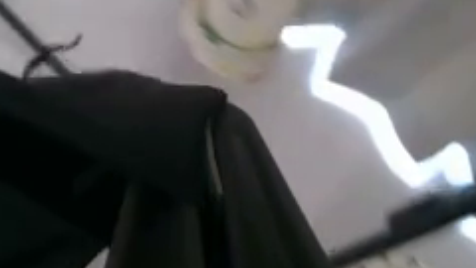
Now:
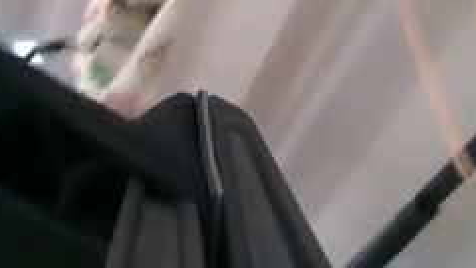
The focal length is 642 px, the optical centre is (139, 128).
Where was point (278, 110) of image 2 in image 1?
out of view
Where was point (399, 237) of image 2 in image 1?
out of view
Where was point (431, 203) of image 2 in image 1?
out of view
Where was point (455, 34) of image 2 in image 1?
out of view
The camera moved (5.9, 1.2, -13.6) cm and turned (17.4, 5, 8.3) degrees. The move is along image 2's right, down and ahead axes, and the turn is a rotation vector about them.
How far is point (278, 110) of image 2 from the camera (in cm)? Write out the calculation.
Same point in image 1: out of view, so can't triangulate
Estimated depth ≈ 121.3 cm
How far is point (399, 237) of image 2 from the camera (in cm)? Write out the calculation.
Same point in image 1: out of view, so can't triangulate
Estimated depth ≈ 61.5 cm
